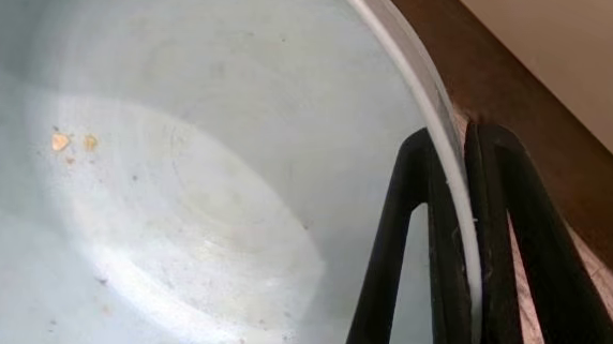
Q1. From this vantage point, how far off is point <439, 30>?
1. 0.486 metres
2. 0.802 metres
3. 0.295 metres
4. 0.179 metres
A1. 2

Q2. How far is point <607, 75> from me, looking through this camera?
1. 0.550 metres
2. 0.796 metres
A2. 1

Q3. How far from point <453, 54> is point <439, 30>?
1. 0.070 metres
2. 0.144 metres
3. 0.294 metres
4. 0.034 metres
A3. 4

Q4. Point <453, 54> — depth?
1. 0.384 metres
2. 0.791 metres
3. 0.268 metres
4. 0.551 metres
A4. 2

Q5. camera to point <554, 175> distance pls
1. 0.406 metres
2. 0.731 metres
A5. 2

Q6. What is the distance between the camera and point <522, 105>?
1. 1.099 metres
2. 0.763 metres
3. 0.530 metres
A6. 2

